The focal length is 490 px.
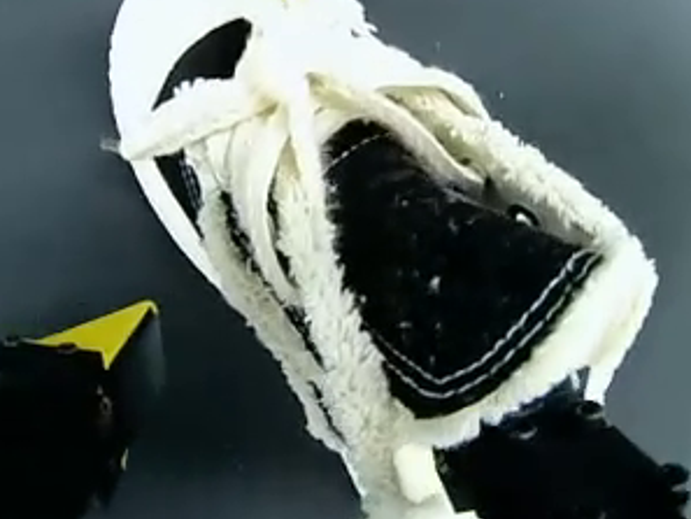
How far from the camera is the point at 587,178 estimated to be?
0.226 metres

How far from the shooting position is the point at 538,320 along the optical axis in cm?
7.1

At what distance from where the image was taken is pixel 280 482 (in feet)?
0.566

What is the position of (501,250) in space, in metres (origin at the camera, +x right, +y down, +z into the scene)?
(0.026, -0.001, 0.079)

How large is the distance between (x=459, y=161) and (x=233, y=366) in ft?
0.362

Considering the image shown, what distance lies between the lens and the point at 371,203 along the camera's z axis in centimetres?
9.2

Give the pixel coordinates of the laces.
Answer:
[254, 89]

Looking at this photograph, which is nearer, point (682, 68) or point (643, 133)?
point (643, 133)

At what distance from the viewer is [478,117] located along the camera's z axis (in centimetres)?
10.6

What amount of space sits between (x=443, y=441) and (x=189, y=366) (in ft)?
0.374

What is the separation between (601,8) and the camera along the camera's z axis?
251 millimetres

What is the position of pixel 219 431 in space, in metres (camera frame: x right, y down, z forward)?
(-0.043, 0.065, 0.168)

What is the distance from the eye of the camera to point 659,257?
9.38 inches

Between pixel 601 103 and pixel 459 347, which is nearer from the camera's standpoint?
pixel 459 347

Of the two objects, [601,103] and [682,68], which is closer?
[601,103]

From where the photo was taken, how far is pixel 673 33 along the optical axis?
0.275 m

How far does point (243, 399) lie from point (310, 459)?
3.5 centimetres

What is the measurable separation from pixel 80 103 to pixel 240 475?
154 millimetres
